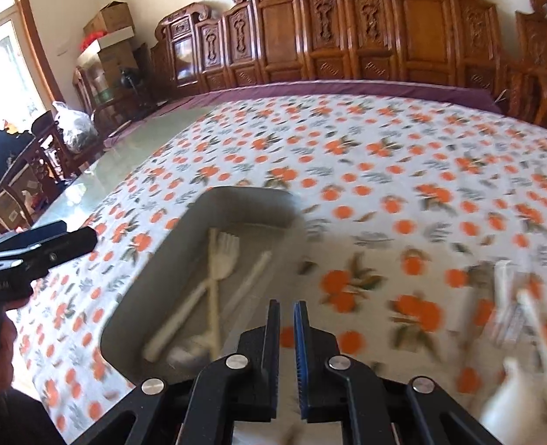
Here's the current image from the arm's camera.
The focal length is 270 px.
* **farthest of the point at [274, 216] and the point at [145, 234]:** the point at [145, 234]
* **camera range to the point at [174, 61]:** 153.4cm
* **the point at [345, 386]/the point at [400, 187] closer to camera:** the point at [345, 386]
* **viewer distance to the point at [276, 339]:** 9.0cm
